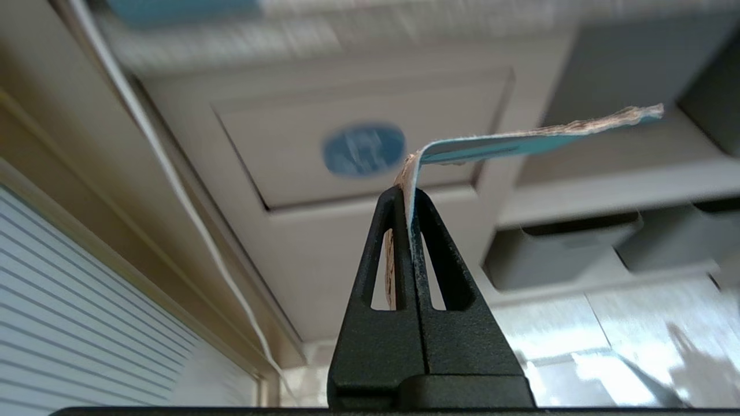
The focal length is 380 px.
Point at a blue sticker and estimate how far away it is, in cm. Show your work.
Location: (363, 149)
Opposite edges: (323, 150), (404, 150)
Span in pixels = 404 − 323 = 81 px
True span ≈ 10.0 cm
Distance = focal length × true span ÷ span in pixels = 380 × 10.0 ÷ 81 = 46.9 cm
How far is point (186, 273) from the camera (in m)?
0.506
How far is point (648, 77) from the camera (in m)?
0.640
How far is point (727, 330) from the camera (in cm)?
95.2
